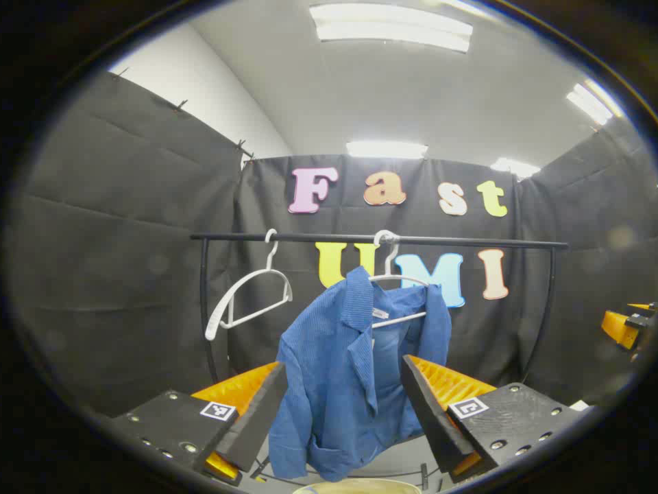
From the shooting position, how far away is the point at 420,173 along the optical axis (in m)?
1.168

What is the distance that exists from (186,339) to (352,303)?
861 mm

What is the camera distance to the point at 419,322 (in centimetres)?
42.5

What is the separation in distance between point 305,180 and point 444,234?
86.6 cm

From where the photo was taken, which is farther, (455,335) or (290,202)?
(290,202)

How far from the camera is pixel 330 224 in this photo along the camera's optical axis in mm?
1172

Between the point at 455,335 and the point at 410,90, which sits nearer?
the point at 455,335

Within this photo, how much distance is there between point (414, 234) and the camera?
3.504 feet

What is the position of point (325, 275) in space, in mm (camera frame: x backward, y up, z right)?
(-1087, -162, -16)

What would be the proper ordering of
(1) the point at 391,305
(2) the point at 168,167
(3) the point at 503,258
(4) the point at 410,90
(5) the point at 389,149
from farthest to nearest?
(5) the point at 389,149
(4) the point at 410,90
(3) the point at 503,258
(2) the point at 168,167
(1) the point at 391,305

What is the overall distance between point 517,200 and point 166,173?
1981 millimetres

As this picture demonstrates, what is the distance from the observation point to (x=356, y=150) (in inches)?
120.07

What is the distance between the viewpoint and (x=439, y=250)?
99.8 cm

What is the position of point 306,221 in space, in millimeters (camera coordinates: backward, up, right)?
(-1198, 161, -124)

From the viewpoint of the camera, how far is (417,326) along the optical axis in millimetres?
428

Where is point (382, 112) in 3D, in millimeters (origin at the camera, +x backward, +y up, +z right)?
(-2195, 1925, 631)

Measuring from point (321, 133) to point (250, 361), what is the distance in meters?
3.178

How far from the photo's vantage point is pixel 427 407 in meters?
0.071

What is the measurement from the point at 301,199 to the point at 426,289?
3.163ft

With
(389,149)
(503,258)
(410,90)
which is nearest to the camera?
(503,258)

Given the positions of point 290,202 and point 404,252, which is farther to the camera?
point 290,202

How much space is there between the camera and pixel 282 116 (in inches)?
93.45

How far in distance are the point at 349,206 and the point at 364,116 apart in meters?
2.057
